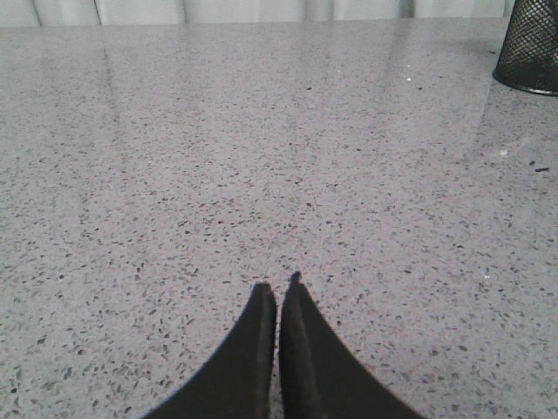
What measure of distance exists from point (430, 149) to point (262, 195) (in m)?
0.123

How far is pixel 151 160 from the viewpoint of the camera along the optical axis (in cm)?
27.5

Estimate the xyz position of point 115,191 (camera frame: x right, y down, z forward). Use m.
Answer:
(-0.093, 0.000, 0.246)

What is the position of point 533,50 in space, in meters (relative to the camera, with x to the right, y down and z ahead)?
(0.211, -0.118, 0.361)

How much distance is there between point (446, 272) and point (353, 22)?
467mm

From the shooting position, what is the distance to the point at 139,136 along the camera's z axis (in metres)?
0.303

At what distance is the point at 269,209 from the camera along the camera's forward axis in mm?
231

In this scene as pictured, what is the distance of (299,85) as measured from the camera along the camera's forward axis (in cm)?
38.8

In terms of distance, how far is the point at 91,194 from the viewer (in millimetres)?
243

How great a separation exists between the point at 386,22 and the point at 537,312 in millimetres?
491

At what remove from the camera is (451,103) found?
35.3 centimetres

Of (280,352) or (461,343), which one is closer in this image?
(280,352)

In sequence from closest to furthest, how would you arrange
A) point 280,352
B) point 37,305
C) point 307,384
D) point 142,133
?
point 307,384 → point 280,352 → point 37,305 → point 142,133

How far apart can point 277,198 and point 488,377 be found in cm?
13.1

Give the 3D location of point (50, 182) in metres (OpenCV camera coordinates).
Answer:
(-0.134, -0.006, 0.254)

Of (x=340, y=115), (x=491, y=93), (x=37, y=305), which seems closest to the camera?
(x=37, y=305)

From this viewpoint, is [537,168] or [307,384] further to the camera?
[537,168]

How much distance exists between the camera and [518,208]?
23.4cm

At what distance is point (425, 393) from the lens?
147 mm

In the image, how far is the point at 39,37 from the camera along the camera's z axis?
1.659 ft

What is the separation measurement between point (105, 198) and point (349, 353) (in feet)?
0.640

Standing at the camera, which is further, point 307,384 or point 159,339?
point 159,339

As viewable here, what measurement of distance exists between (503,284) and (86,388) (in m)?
0.170
